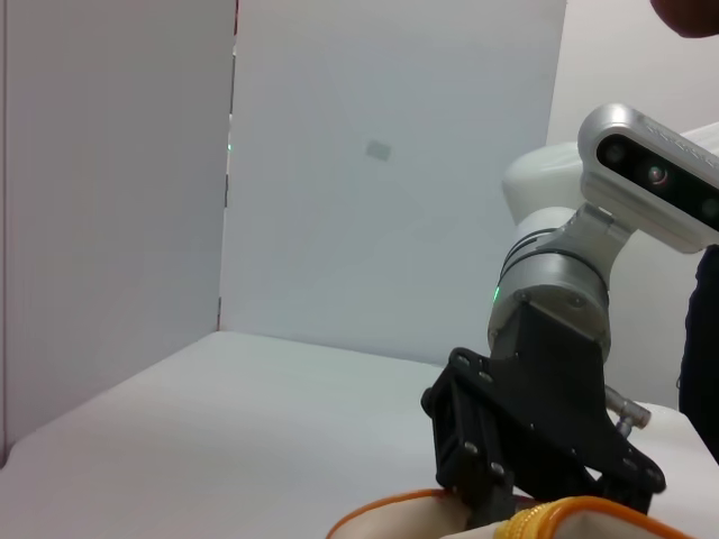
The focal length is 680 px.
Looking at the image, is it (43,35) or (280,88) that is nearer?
(43,35)

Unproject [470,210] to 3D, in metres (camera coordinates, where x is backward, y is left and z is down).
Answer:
(-0.864, -0.149, -0.078)

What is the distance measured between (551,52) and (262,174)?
0.39 meters

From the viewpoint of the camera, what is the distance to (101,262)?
67.3 centimetres

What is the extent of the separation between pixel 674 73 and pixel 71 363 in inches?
49.21

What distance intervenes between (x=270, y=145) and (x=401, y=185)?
0.605ft

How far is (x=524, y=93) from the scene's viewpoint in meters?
0.82

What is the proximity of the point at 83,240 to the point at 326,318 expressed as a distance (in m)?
0.38

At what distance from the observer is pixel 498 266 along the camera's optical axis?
870 mm

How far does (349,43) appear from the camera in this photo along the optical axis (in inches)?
33.87

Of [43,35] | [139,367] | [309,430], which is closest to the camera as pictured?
[43,35]

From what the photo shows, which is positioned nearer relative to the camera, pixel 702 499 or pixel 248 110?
pixel 702 499

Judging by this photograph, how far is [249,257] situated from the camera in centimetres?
94.6

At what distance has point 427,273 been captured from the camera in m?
0.89

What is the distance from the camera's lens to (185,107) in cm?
79.0

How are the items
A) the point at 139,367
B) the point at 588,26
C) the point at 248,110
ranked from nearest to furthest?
1. the point at 139,367
2. the point at 248,110
3. the point at 588,26

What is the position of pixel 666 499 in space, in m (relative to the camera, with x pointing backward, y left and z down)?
(-0.592, -0.269, 0.195)

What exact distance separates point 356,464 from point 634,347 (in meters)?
1.06

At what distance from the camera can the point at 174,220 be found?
80.5 cm

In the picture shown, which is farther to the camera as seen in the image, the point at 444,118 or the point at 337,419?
the point at 444,118

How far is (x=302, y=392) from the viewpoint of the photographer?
0.77 metres

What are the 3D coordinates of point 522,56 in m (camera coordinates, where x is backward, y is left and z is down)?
(-0.818, -0.203, -0.256)

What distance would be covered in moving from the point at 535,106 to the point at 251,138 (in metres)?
0.36
